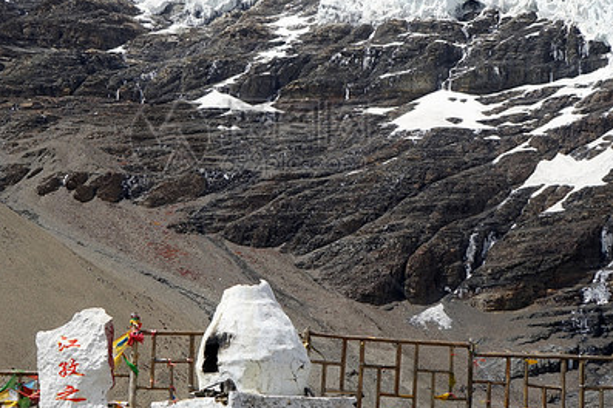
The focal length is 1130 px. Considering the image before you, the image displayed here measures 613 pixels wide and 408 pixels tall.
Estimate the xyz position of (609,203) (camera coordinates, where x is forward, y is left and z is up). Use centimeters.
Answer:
(5608, -1470, 7)

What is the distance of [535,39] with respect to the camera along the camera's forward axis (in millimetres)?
66865

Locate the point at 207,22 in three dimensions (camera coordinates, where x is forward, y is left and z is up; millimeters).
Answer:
(77351, 6805, 12496)

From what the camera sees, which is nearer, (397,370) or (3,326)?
(397,370)

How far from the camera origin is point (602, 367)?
48171mm

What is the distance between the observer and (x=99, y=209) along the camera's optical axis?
5775 centimetres

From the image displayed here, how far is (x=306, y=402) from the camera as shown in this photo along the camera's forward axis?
1277 centimetres

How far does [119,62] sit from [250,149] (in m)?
14.2

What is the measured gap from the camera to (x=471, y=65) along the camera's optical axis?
67270mm

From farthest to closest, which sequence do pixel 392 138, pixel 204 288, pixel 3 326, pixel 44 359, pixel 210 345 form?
pixel 392 138 → pixel 204 288 → pixel 3 326 → pixel 210 345 → pixel 44 359

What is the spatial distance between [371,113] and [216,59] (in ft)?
36.3

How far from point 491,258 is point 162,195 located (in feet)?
57.0

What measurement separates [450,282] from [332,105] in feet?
52.2

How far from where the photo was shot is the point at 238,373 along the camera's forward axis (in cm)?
1290

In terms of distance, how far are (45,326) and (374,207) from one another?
28.6 metres

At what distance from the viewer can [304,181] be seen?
201 feet

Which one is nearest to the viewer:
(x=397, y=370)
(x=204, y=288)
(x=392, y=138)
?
(x=397, y=370)

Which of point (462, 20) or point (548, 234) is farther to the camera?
point (462, 20)

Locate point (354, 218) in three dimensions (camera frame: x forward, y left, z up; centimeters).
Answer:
(5868, -245, -74)

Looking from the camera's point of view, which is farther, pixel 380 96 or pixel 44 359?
pixel 380 96

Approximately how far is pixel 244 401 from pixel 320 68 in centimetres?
5731

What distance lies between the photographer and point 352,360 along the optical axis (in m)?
40.5

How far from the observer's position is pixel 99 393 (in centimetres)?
843
